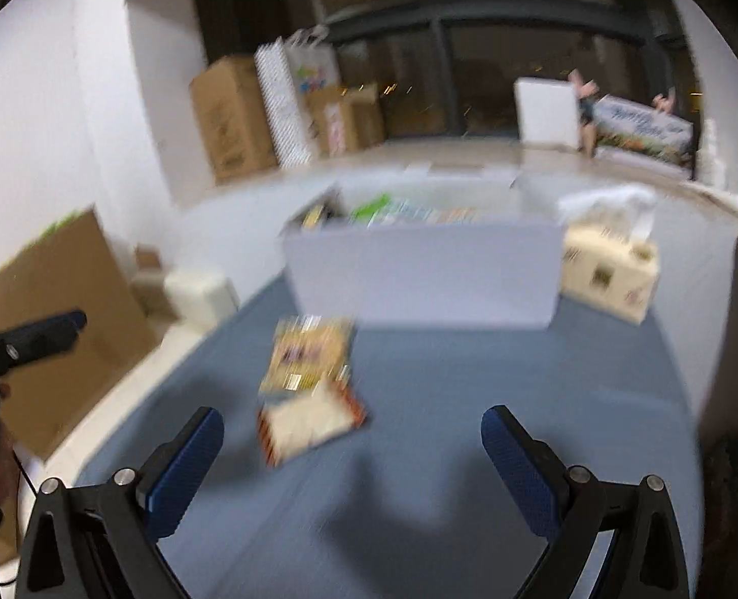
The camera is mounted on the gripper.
Estimate the distance between the camera and the tissue box at pixel 609,272. Measure in centimeters. Return JSON. -> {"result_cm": 27.3}
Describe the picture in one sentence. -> A gripper's two open fingers face a blue-grey table holding two small packets, a large white bin with items inside and a cream tissue box, with cartons on a window ledge behind.
What's the length of the vector from the tissue box at pixel 609,272 to the yellow snack pack at pixel 307,354, in centimeters? Return JSON. -> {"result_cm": 34.1}
Would you say the spot at pixel 534,271 sits under 50 centimeters away from the camera? Return JSON. -> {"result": true}
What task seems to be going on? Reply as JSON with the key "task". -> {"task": "picking up small packets from a table, perhaps to put them in the white bin"}
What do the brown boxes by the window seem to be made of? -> They seem to be made of cardboard.
distance camera the yellow snack pack at pixel 307,354
Measure in centimeters. Return JSON. -> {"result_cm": 29.2}
